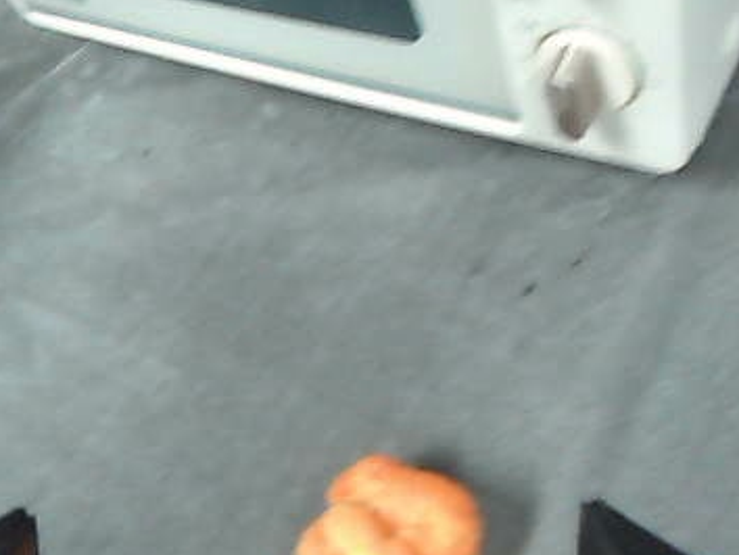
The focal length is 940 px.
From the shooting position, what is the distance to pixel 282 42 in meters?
0.416

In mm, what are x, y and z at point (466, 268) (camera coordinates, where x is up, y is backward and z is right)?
(4, -392, 40)

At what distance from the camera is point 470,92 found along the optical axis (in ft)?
1.231

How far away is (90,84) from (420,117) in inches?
8.21

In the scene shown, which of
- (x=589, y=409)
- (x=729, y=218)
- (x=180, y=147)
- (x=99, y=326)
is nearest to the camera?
(x=589, y=409)

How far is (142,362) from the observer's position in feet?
1.350

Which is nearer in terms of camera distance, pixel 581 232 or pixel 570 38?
pixel 570 38

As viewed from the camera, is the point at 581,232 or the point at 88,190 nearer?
the point at 581,232

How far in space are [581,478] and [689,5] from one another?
16.0 cm

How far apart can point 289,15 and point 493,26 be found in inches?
4.19

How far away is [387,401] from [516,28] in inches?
5.79

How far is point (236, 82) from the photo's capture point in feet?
1.582

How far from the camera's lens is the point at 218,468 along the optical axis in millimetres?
376

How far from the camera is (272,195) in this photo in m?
0.439

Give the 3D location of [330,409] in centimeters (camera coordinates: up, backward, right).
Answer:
(-5.3, -37.5, -1.5)

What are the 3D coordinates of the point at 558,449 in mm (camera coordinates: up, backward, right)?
(-62, -343, 68)

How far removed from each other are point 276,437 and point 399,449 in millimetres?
52

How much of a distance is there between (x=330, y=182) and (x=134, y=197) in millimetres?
103

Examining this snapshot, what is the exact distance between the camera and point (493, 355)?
1.210ft

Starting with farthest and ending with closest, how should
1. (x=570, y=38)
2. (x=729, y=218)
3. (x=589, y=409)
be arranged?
(x=729, y=218)
(x=589, y=409)
(x=570, y=38)

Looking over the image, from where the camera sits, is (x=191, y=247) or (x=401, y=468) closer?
(x=401, y=468)

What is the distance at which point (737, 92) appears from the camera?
398mm

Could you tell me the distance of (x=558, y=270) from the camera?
14.95 inches
